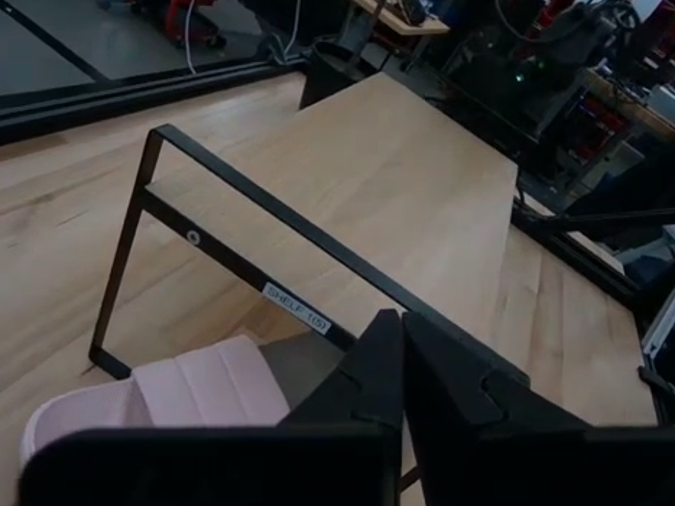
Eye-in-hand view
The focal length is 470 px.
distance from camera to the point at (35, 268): 13.5 inches.
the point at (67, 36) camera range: 91.5 inches.
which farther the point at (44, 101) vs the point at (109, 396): The point at (44, 101).
